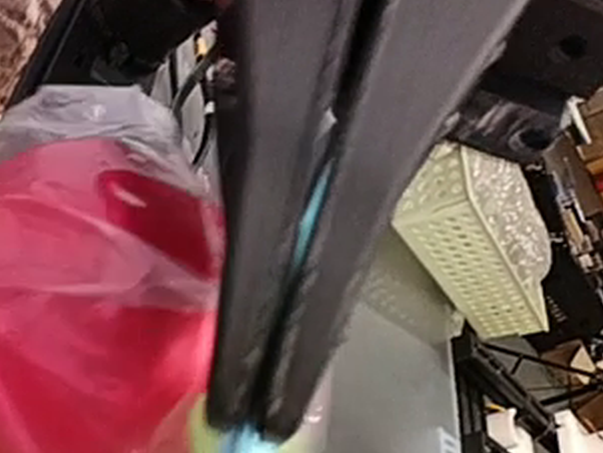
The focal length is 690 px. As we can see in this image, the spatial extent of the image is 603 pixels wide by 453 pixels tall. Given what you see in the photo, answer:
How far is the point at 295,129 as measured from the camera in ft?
0.27

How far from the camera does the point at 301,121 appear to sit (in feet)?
0.27

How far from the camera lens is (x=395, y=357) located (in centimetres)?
57.8

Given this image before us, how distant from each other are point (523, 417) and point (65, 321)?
757mm

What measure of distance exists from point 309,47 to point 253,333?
3.5cm

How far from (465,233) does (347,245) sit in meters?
0.56

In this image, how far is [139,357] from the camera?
0.11m

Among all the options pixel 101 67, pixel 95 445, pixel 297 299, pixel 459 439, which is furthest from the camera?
pixel 459 439

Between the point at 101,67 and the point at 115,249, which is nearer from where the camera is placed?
the point at 115,249

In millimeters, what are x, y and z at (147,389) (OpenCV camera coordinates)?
(-25, 26, 105)

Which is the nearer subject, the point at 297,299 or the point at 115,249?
the point at 297,299

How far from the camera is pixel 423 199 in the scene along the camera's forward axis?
618mm

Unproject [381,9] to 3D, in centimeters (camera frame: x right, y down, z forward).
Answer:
(1.0, -2.7, 8.3)

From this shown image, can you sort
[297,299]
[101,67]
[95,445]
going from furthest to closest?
[101,67] → [95,445] → [297,299]

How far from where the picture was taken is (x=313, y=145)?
81 mm

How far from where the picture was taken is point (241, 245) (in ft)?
0.26

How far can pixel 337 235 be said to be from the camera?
8.0 cm

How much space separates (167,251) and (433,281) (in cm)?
62.3

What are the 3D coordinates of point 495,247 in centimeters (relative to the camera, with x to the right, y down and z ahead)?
(18.3, 1.8, 63.3)

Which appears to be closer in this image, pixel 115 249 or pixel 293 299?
pixel 293 299

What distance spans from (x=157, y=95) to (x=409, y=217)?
282 mm

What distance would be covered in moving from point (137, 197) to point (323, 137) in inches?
1.92

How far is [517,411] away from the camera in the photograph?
74.7 centimetres
